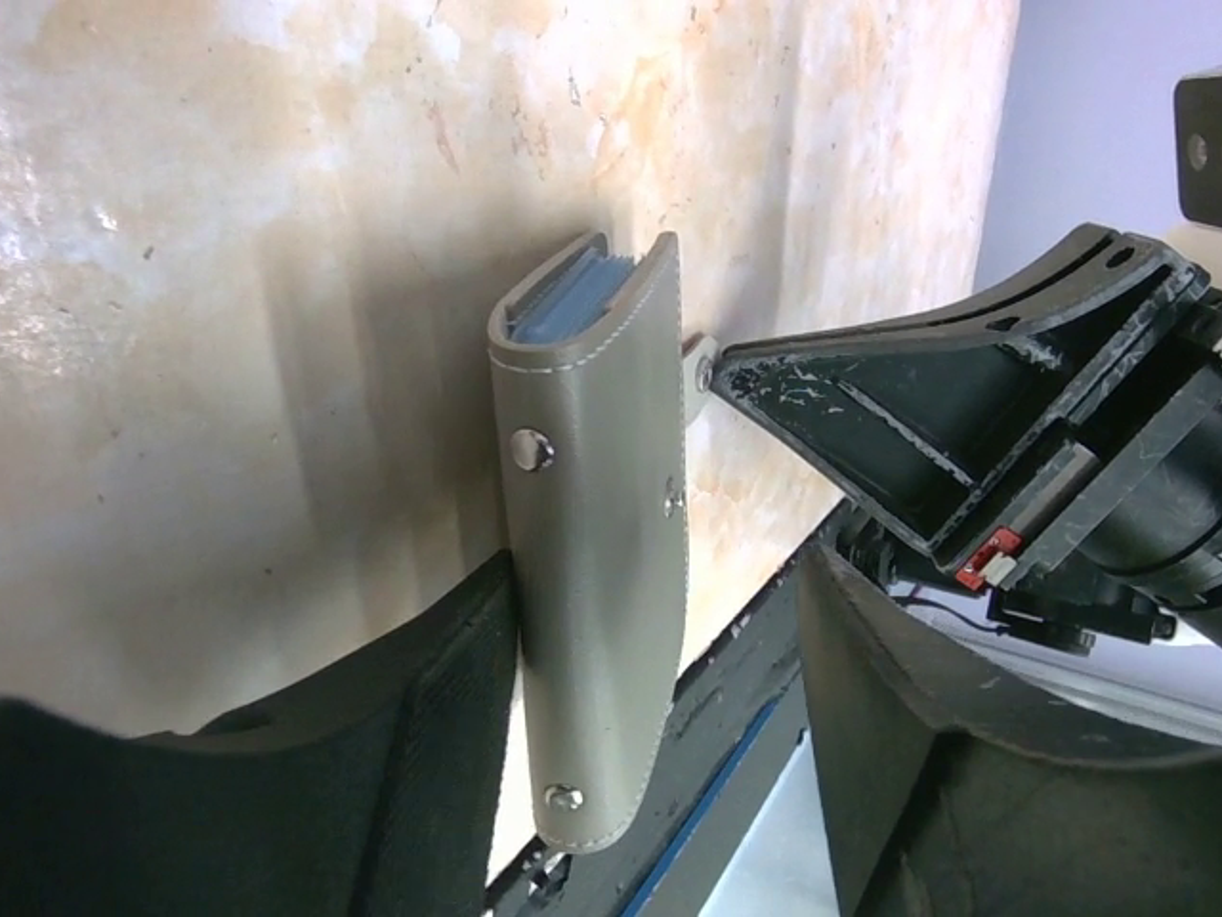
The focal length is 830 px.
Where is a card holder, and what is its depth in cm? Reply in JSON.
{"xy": [587, 705], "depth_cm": 14.3}
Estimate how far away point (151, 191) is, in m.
0.10
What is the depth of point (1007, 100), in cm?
68.0
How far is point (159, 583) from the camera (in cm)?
10.7
